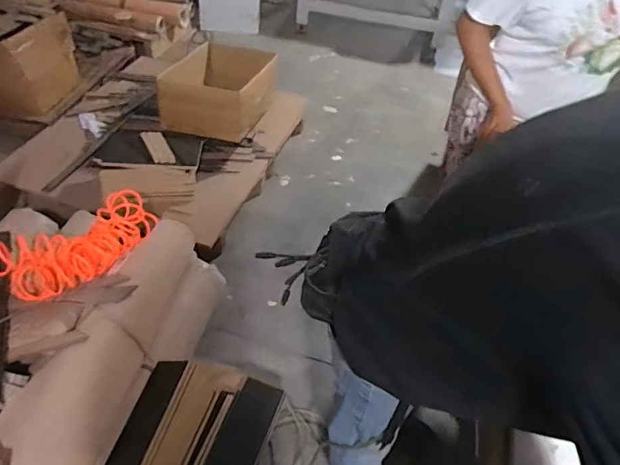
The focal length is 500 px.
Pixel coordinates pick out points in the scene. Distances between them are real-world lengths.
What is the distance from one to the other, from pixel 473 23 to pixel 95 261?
47.28 inches

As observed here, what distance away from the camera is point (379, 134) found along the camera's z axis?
2.67 meters

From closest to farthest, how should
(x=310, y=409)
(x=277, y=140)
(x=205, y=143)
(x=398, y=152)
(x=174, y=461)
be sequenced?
(x=174, y=461), (x=310, y=409), (x=205, y=143), (x=277, y=140), (x=398, y=152)

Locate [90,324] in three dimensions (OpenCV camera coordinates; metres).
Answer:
(-0.562, 0.234, 1.250)

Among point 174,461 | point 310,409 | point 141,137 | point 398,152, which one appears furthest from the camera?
point 398,152

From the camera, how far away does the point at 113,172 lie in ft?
5.76

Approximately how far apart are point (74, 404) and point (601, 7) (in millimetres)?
1482

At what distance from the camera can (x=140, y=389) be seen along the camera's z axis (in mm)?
1211

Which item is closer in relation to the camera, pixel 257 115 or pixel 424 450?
pixel 424 450

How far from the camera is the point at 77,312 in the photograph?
4.307 feet

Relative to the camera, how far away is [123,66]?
2.66 m

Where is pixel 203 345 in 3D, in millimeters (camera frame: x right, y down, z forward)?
(-370, 391, 1715)

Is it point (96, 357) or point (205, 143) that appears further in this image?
point (205, 143)

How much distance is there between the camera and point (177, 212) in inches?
73.37

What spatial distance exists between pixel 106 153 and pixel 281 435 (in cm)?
115.0

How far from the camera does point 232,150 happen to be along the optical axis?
82.44 inches

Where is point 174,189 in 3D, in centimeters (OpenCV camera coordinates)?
(-50.6, -16.1, 183.1)

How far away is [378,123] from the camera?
2660mm

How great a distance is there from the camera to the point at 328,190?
2.35 meters

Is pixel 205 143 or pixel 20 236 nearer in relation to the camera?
pixel 20 236

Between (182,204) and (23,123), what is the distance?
82.0 centimetres

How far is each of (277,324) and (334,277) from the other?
922 mm

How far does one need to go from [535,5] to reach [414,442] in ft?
3.74
